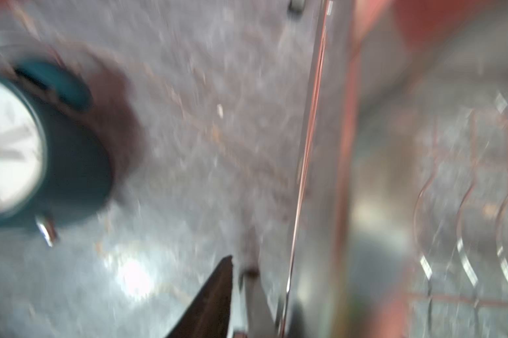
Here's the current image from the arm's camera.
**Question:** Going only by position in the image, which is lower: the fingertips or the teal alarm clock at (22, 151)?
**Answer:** In the image, the fingertips appear lower than the teal alarm clock at (22, 151).

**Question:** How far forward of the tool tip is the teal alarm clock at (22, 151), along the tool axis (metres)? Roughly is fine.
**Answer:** 0.03 m more.

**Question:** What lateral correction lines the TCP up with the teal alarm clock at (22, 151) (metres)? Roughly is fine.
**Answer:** Probably 0.12 m to the left.

